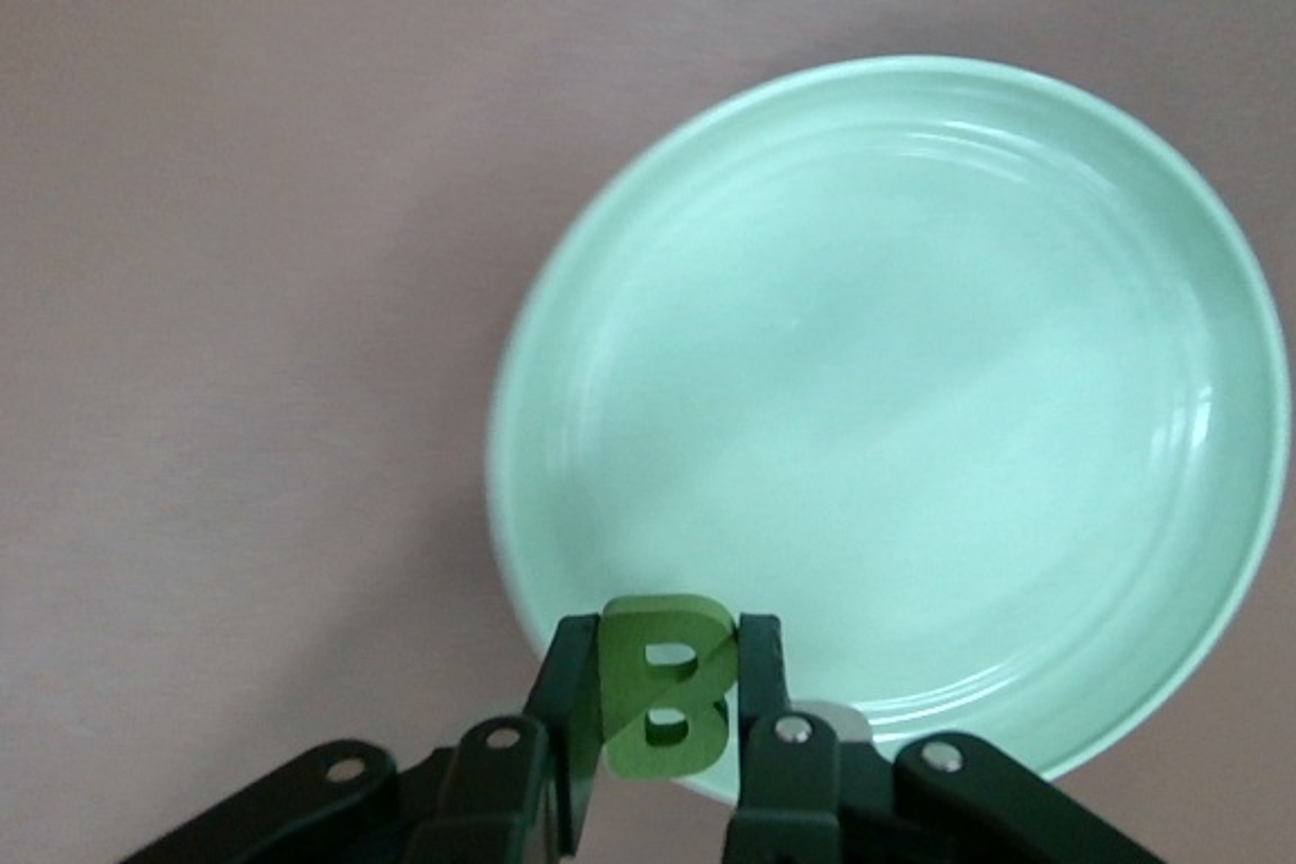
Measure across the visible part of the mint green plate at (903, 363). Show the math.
Actual span ≈ 19.1 cm
Opposite edges: (536, 285), (1276, 506)
Span in the image = √((1276 - 536)² + (506 - 285)²) = 772 px
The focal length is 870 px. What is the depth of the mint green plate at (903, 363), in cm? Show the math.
Depth = focal length × actual span / span in the image = 870 × 19.1 / 772 = 21.5 cm
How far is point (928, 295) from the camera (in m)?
0.226
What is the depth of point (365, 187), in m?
0.216
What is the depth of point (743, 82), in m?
0.215
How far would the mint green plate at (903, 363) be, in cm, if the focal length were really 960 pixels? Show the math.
Depth = focal length × actual span / span in the image = 960 × 19.1 / 772 = 23.8 cm
